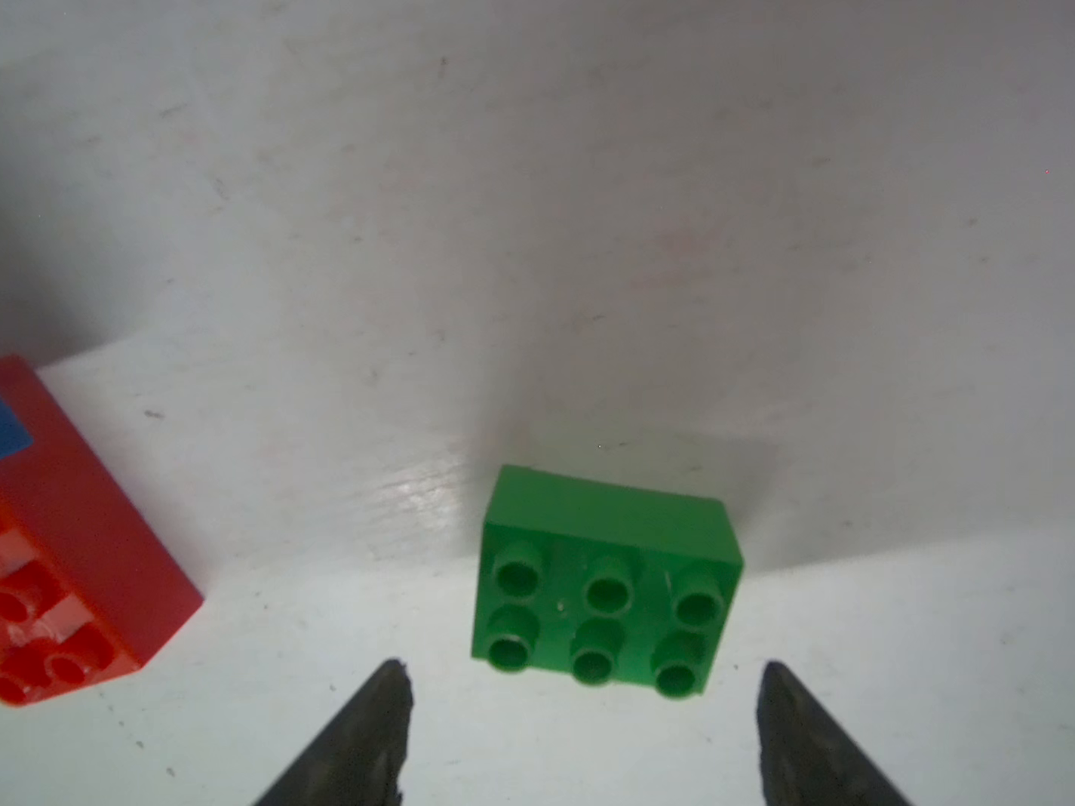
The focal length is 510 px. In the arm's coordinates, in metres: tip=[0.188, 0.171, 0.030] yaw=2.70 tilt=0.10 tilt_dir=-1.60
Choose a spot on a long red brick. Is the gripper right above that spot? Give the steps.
Long red brick: at (81, 530)
Where the gripper would land: (576, 674)
Gap right in the image ≈ -0.103 m
Gap up in the image ≈ 0.020 m
Image right, in the arm's axes = (cos(yaw), sin(yaw)) = (cos(2.70), sin(2.70)) = (-0.904, 0.427)
Image up, in the arm's axes = (-sin(yaw), cos(yaw)) = (-0.427, -0.904)
Move = gap right × image right + gap up × image up = -0.103 × (-0.904, 0.427) + 0.020 × (-0.427, -0.904) = (0.085, -0.062) m
New position = tip + move = (0.188, 0.171) + (0.085, -0.062) = (0.273, 0.109) m
Length of the move = √(0.085² + (-0.062)²) = 0.105 m
Lined up (within 0.02 m)? 0.105 ≥ 0.02, so no
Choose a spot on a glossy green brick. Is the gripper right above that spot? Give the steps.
Glossy green brick: at (606, 577)
Where the gripper would land: (576, 674)
Gap right in the image ≈ 0.005 m
Gap up in the image ≈ 0.021 m
Image right, in the arm's axes = (cos(yaw), sin(yaw)) = (cos(2.70), sin(2.70)) = (-0.904, 0.427)
Image up, in the arm's axes = (-sin(yaw), cos(yaw)) = (-0.427, -0.904)
Move = gap right × image right + gap up × image up = 0.005 × (-0.904, 0.427) + 0.021 × (-0.427, -0.904) = (-0.013, -0.017) m
New position = tip + move = (0.188, 0.171) + (-0.013, -0.017) = (0.175, 0.154) m
Length of the move = √((-0.013)² + (-0.017)²) = 0.021 m
Lined up (within 0.02 m)? 0.021 ≥ 0.02, so no
